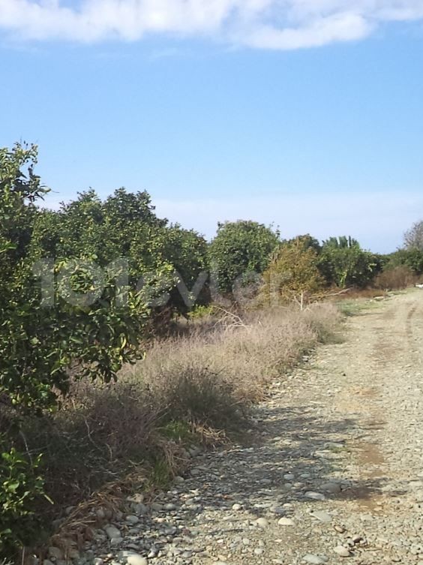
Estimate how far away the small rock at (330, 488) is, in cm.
524.6
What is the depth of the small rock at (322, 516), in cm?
466.4
